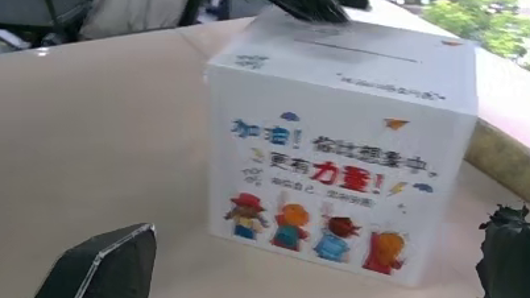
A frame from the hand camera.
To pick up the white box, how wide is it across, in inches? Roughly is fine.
6
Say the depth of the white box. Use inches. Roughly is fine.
12
